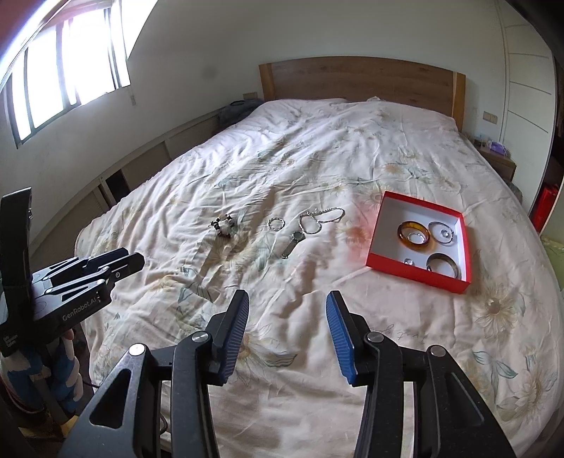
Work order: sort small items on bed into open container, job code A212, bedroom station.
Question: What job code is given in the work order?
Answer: The job code is A212.

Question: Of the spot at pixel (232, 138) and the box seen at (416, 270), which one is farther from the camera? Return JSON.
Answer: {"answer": "spot at pixel (232, 138)"}

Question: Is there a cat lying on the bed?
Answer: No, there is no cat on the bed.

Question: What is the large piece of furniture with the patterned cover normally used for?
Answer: It is a bed, which is normally used for sleeping.

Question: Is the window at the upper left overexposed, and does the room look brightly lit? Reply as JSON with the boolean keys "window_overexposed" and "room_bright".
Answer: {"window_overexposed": true, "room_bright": true}

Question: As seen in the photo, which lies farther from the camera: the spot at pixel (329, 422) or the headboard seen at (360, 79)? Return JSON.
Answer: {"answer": "headboard seen at (360, 79)"}

